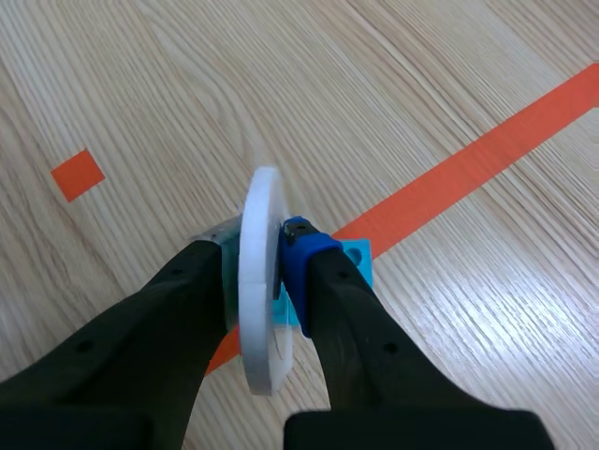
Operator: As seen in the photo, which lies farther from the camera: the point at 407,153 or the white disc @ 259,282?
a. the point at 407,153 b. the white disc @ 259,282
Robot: a
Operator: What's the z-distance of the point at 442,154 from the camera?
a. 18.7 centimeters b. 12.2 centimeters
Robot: a
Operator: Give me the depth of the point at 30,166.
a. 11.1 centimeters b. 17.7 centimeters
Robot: b
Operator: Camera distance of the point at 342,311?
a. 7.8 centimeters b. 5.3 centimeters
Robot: a
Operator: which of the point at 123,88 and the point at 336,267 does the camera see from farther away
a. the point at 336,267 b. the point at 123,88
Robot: b
